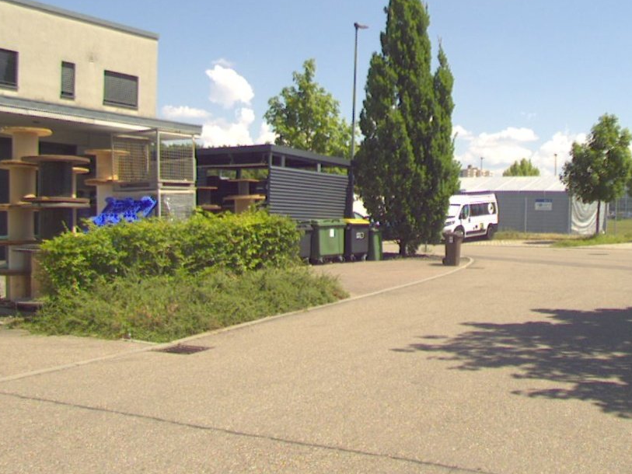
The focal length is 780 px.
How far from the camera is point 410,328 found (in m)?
10.5

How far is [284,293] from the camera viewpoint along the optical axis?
40.0 feet

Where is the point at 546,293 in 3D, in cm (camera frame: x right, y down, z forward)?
(456, 108, 1508)

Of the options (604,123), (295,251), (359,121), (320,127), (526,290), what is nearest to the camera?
(295,251)

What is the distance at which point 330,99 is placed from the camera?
33.8 meters

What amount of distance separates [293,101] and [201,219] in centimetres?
2134

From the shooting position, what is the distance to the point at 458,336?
9611 millimetres

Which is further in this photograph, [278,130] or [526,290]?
[278,130]

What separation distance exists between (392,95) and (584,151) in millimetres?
14656

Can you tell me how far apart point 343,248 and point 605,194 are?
17.5m

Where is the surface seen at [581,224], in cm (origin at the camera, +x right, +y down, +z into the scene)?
(1907, -88, 5448)

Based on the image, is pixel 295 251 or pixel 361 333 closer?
pixel 361 333

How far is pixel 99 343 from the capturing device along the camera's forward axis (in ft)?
31.3

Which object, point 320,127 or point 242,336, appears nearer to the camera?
point 242,336

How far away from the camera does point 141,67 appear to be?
32.3 metres

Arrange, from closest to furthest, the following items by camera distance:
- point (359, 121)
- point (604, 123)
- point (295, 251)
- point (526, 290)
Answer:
point (295, 251)
point (526, 290)
point (359, 121)
point (604, 123)

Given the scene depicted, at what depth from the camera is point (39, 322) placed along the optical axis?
10.5 meters

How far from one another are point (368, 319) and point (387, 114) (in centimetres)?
1491

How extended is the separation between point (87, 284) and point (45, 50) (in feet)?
67.5

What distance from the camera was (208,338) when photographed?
32.7 ft

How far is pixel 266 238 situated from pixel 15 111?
1450cm

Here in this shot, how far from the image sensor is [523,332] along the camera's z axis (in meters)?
9.92

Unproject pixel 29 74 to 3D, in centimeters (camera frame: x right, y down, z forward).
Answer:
(-1022, -571, 2852)
